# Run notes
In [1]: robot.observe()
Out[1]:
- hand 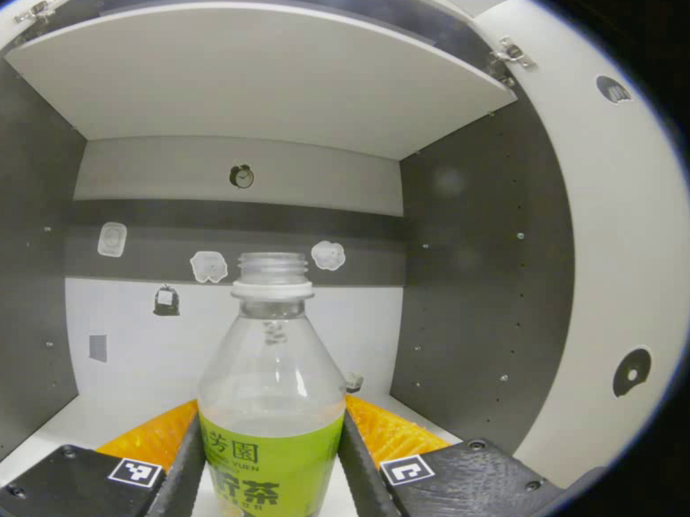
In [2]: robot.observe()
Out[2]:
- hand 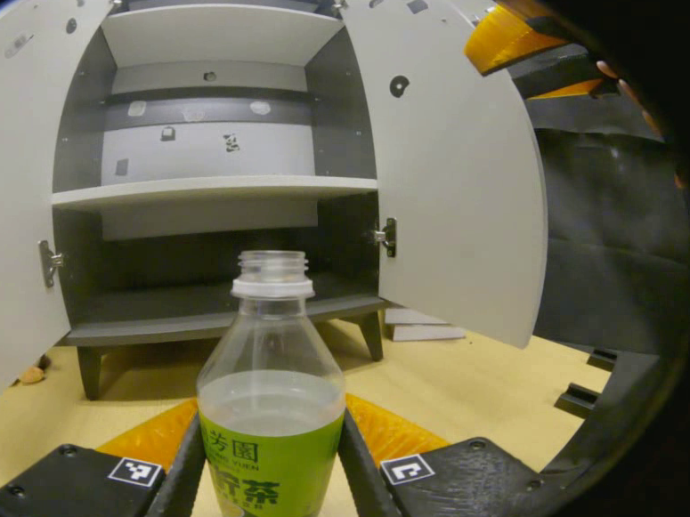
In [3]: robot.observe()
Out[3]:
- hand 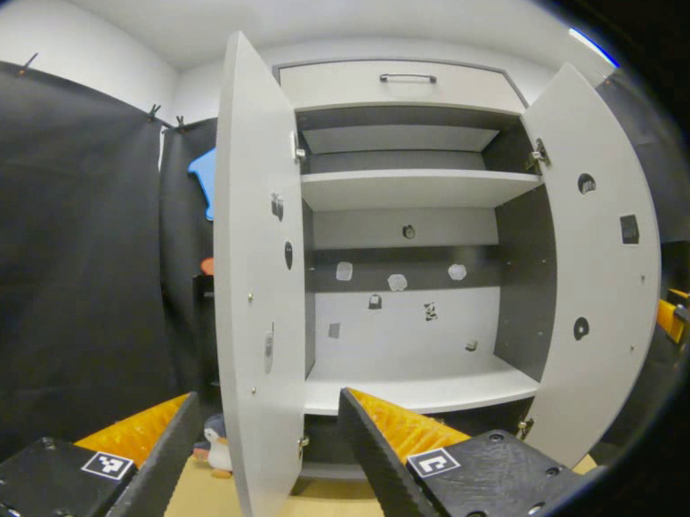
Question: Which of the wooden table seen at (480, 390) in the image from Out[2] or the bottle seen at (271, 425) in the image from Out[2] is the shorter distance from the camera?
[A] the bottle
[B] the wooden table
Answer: [A]

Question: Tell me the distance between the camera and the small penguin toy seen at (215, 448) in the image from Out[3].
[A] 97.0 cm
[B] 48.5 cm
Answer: [B]

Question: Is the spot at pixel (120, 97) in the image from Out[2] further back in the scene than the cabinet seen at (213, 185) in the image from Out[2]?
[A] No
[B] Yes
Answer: [B]

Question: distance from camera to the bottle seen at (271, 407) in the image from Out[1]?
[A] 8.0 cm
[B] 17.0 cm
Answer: [A]

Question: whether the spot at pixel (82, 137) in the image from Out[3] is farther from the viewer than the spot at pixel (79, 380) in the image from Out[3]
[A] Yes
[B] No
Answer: [A]

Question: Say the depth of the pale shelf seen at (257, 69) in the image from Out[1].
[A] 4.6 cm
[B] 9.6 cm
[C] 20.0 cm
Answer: [C]

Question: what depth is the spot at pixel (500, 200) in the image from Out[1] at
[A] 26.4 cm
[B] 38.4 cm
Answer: [A]

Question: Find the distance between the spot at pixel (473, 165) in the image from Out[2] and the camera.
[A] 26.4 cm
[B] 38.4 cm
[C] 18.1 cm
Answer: [A]

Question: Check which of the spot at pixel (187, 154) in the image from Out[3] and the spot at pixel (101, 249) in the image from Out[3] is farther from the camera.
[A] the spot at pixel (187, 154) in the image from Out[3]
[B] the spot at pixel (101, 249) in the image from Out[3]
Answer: [A]

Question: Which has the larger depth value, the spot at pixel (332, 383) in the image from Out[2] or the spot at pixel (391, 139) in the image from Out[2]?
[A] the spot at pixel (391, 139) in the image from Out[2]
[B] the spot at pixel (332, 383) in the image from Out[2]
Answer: [A]

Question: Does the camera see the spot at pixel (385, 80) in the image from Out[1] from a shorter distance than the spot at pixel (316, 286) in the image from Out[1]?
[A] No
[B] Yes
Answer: [B]

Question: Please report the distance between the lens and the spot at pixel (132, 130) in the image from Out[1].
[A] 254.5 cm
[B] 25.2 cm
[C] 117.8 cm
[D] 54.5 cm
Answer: [B]

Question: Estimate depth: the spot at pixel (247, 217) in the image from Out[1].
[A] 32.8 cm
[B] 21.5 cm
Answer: [A]

